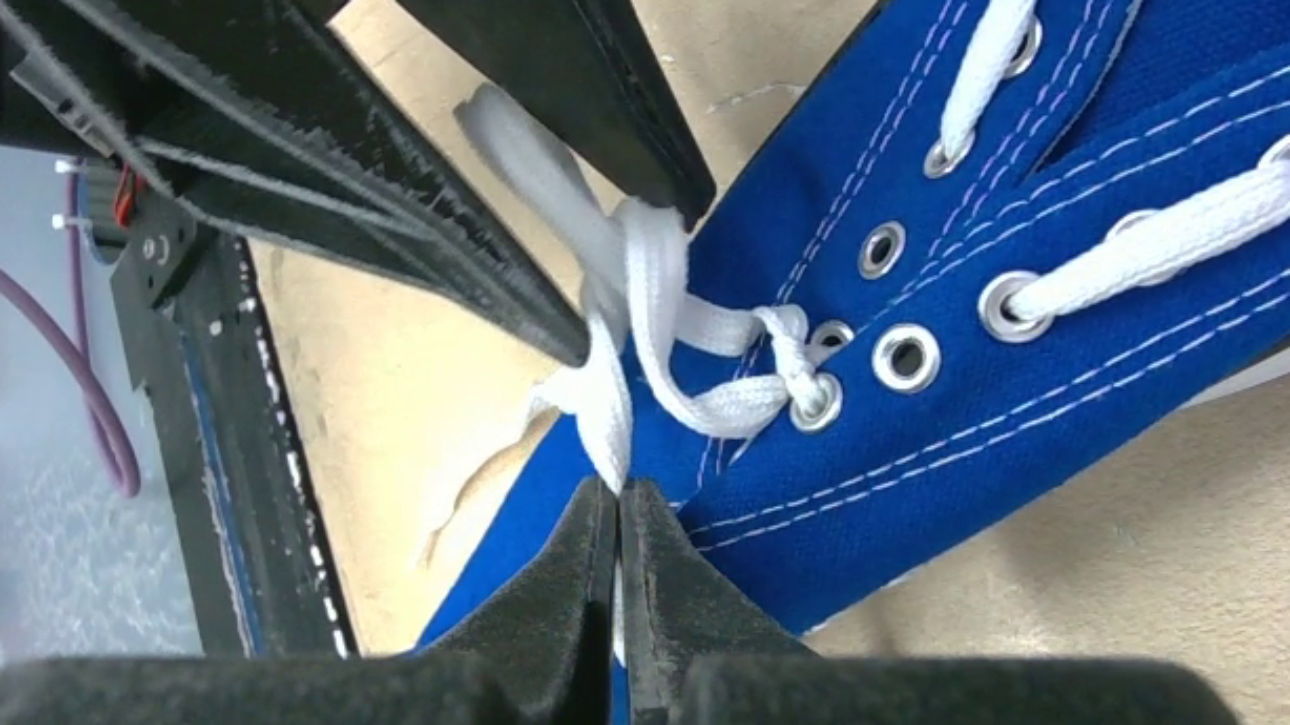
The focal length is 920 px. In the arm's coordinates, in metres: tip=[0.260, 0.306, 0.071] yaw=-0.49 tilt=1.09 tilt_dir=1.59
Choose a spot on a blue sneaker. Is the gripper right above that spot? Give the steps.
Blue sneaker: at (1139, 141)
Where the gripper would land: (821, 468)
Error right in the image: about 0.075 m
Error up in the image: about 0.046 m
Image right, in the arm's axes = (cos(yaw), sin(yaw)) = (cos(-0.49), sin(-0.49)) = (0.882, -0.471)
Image up, in the arm's axes = (-sin(yaw), cos(yaw)) = (0.471, 0.882)
Move = error right * image right + error up * image up = 0.075 * (0.882, -0.471) + 0.046 * (0.471, 0.882) = (0.088, 0.005) m
New position = tip + move = (0.260, 0.306) + (0.088, 0.005) = (0.348, 0.311) m
Distance to move = sqrt(0.088^2 + 0.005^2) = 0.088 m
Lined up (within 0.02 m)? 0.088 >= 0.02, so no
